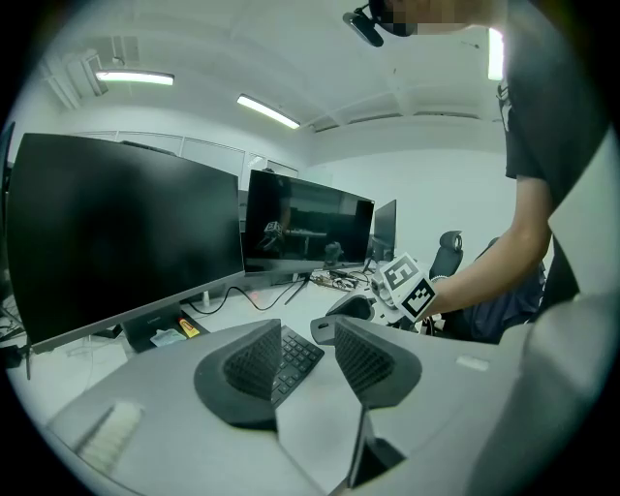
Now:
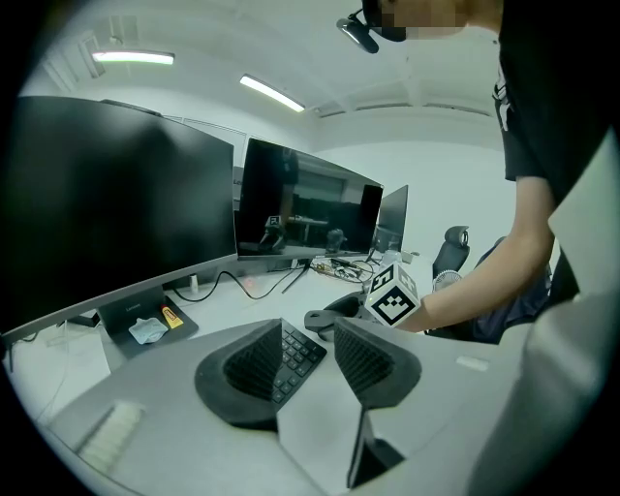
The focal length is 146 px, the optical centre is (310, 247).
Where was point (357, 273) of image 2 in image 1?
[354, 283]
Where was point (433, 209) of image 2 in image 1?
[429, 215]
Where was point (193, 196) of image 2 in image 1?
[206, 224]
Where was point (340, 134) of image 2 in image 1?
[335, 147]
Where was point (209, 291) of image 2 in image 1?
[220, 304]
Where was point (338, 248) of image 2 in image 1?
[336, 260]
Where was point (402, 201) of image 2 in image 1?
[392, 214]
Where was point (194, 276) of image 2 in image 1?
[206, 292]
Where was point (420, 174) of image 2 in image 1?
[414, 182]
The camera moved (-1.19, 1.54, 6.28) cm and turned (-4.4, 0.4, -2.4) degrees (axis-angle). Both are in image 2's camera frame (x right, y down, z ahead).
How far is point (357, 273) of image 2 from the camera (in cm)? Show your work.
Match in image 1: (354, 283)
Lens distortion: small
Without the rotation = (354, 283) rotated by (4.4, -0.4, 2.4) degrees = (351, 273)
Disparity in x = 351 − 357 = -6 px, too small to triangulate
Estimated depth ≈ 69.0 cm
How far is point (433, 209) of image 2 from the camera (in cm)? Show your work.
Match in image 1: (429, 215)
Lens distortion: too large to triangulate
Estimated depth ≈ 189.9 cm
